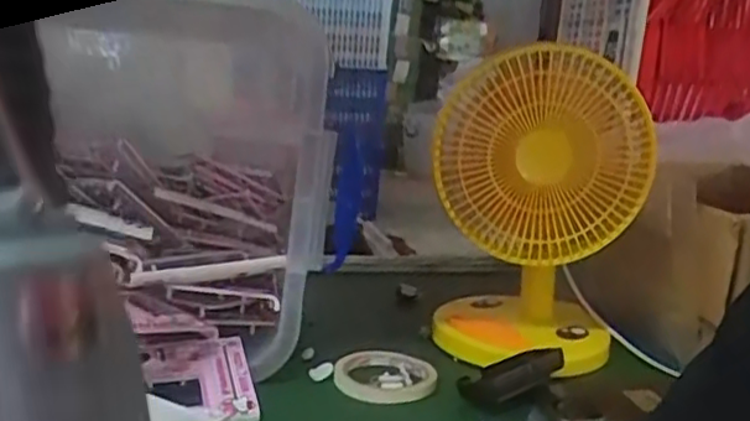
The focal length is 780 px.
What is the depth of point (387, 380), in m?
0.764
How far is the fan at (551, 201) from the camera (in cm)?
83.3
